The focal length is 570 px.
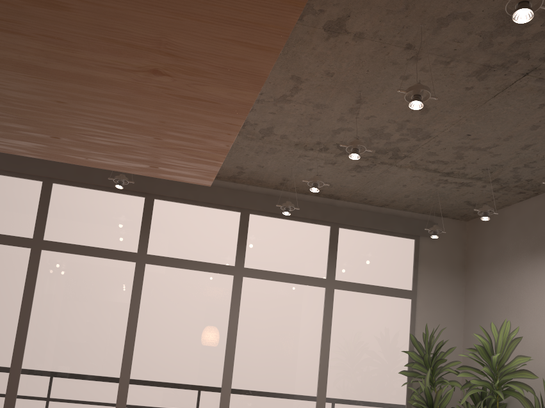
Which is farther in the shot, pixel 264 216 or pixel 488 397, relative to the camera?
pixel 264 216

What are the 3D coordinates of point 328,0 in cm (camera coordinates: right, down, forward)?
(28, -104, 305)

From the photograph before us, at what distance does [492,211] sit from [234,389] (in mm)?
2986

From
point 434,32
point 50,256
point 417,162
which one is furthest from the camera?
point 50,256

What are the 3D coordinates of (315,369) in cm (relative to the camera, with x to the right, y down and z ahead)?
(45, 175, 586)

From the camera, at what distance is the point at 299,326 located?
5926 mm

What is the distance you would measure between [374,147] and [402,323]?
2328 millimetres

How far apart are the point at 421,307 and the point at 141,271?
311 cm

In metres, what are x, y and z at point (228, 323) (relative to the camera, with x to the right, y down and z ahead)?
(-0.45, 1.24, 5.74)

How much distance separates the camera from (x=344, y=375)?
592 cm

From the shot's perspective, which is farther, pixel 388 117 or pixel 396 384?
pixel 396 384

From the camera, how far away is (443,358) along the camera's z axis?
564 centimetres

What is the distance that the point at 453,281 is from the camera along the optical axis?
21.4ft

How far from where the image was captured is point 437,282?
254 inches

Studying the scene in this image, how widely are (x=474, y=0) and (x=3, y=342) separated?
4779mm

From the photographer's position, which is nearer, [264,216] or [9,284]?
[9,284]

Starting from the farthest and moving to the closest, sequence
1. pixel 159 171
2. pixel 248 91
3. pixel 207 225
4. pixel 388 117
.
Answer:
pixel 207 225 → pixel 388 117 → pixel 159 171 → pixel 248 91

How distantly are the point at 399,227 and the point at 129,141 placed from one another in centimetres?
411

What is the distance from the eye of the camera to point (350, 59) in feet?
11.7

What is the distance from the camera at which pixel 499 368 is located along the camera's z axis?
4647 mm

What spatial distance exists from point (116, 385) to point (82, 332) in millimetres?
618

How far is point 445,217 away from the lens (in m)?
6.68

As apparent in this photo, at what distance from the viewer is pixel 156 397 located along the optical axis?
5.39 m
